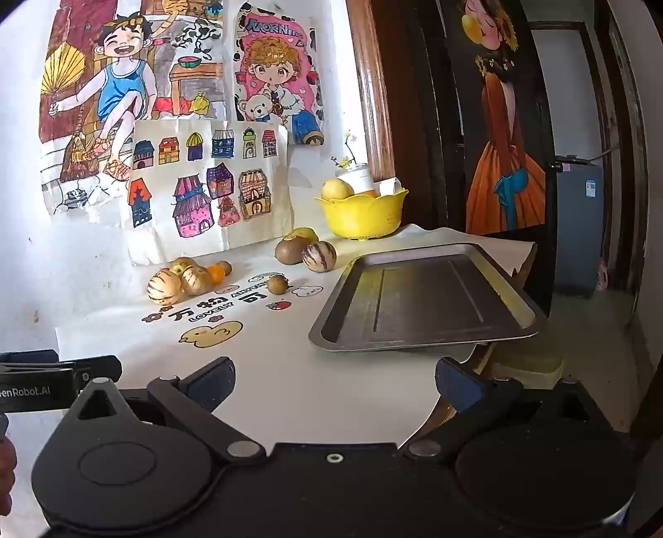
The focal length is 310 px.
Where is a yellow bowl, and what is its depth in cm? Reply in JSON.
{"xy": [360, 215], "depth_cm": 62.1}
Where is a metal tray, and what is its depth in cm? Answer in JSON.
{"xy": [445, 294], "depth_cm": 33.6}
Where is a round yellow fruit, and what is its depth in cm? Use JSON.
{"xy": [335, 189], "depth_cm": 60.7}
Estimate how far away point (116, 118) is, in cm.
36.3
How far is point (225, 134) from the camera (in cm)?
52.7
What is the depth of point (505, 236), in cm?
107.5
